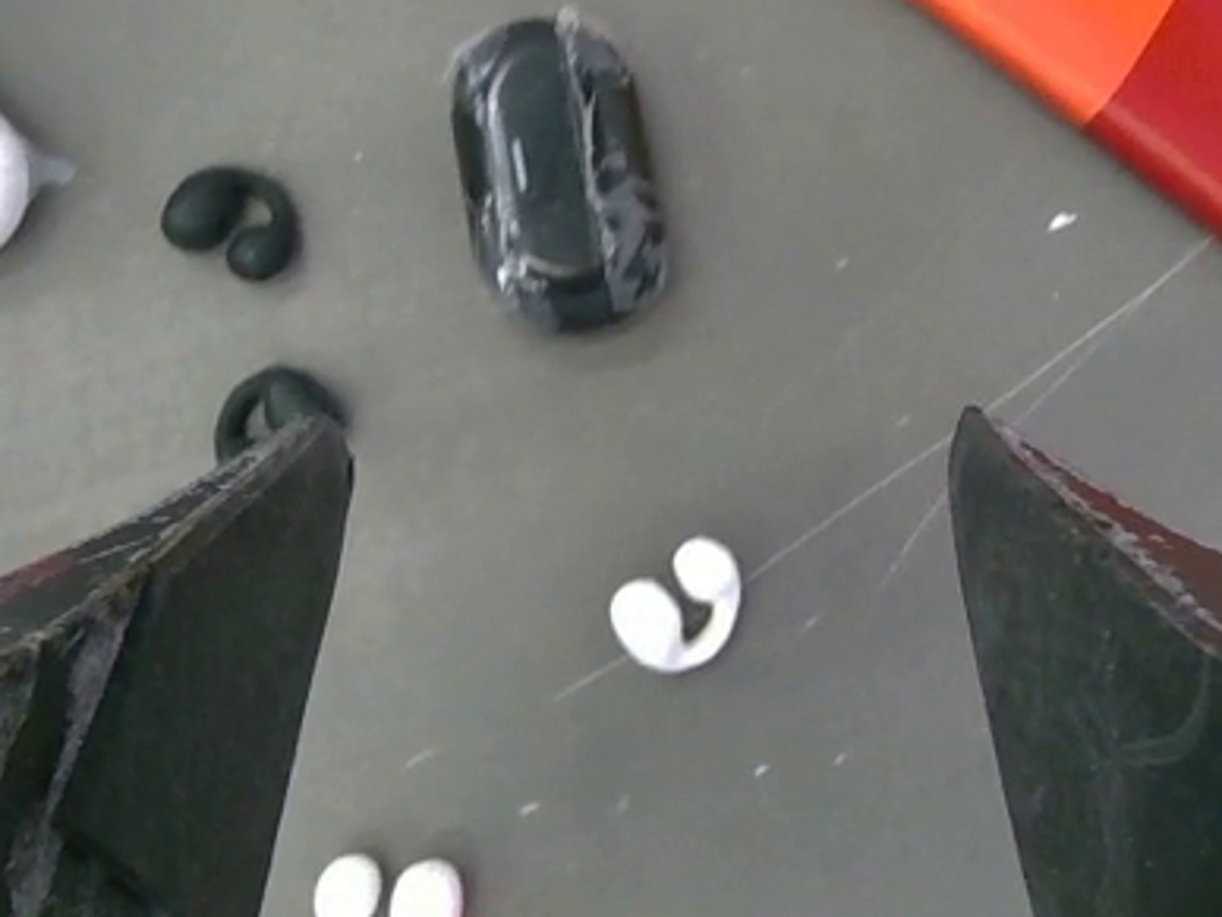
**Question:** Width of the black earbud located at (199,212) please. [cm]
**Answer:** 1.7 centimetres

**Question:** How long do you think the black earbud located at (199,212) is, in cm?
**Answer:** 2.7 centimetres

